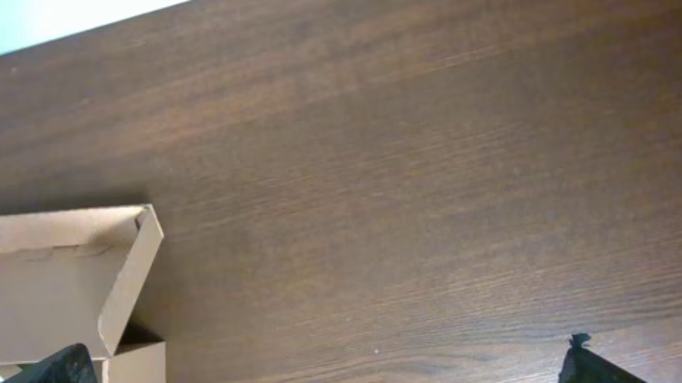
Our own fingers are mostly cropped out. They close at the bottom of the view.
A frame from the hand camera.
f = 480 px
end effector lateral offset to the cardboard at <22, 287> - 276mm left
end effector approach distance the cardboard at <22, 287> - 275mm
